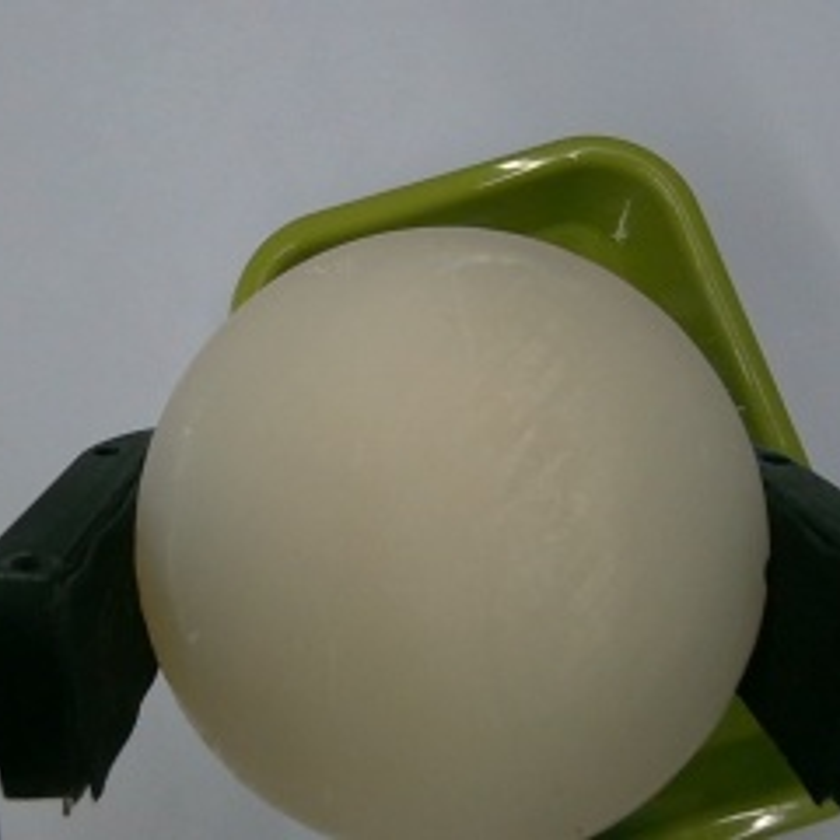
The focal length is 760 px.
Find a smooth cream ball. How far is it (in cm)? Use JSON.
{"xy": [453, 509], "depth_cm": 6.8}
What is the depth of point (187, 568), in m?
0.073
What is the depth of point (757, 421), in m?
0.138
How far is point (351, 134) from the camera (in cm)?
19.1
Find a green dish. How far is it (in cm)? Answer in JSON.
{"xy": [586, 194], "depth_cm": 15.4}
